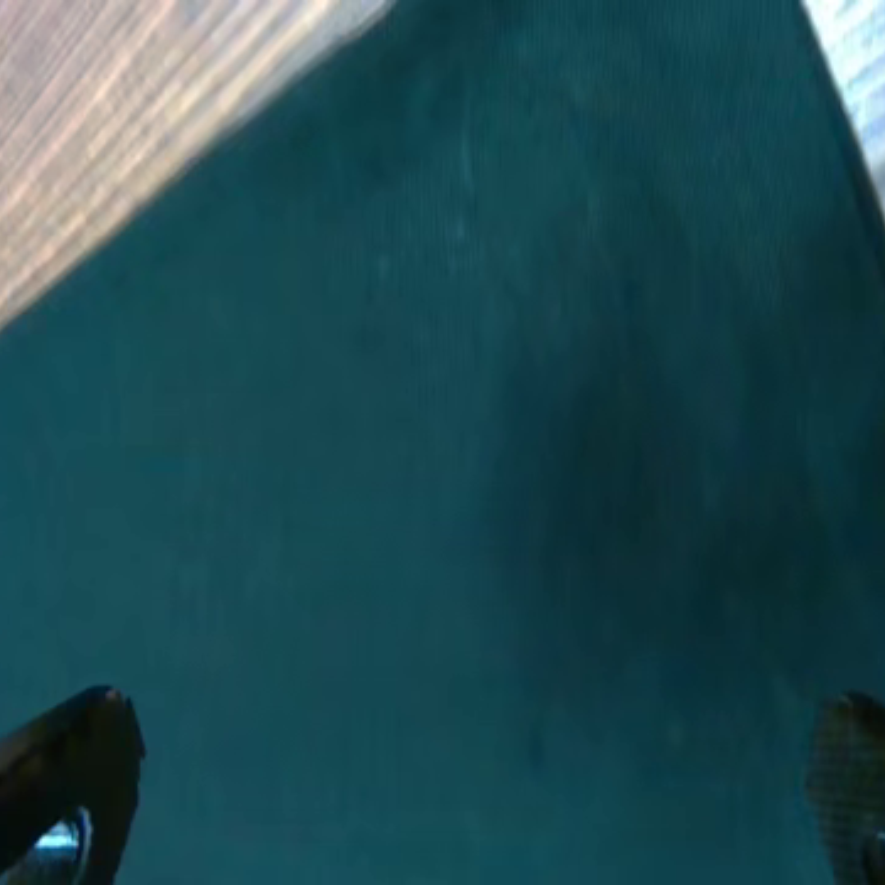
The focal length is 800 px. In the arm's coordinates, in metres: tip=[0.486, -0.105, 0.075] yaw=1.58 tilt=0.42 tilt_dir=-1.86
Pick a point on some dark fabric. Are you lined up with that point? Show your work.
Dark fabric: at (438, 470)
Where the gripper would land: (623, 502)
Error right in the picture ~ -0.042 m
Error up in the picture ~ 0.000 m
Picture right, in the arm's axes = (cos(yaw), sin(yaw)) = (cos(1.58), sin(1.58)) = (-0.009, 1.000)
Picture up, in the arm's axes = (-sin(yaw), cos(yaw)) = (-1.000, -0.009)
Move = error right * picture right + error up * picture up = -0.042 * (-0.009, 1.000) + 0.000 * (-1.000, -0.009) = (0.000, -0.042) m
Target = tip + move = (0.486, -0.105) + (0.000, -0.042) = (0.486, -0.147) m
Distance to move = sqrt(0.000**2 + (-0.042)**2) = 0.042 m
Lined up (within 0.02 m)? 0.042 >= 0.02, so no
